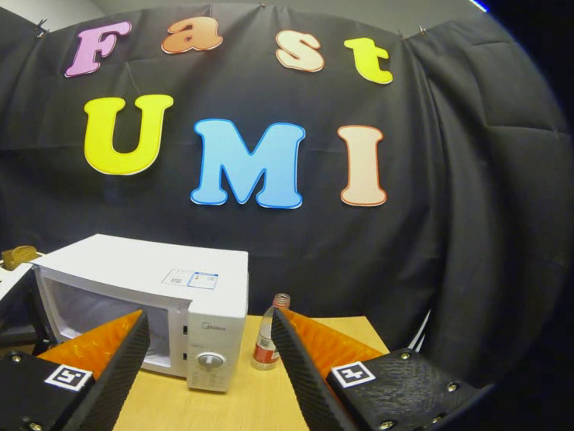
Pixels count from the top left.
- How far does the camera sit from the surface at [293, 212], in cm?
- 75.4 centimetres.
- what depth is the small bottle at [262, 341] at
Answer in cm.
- 42.9 centimetres.
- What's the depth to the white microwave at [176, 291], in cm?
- 33.2 centimetres.
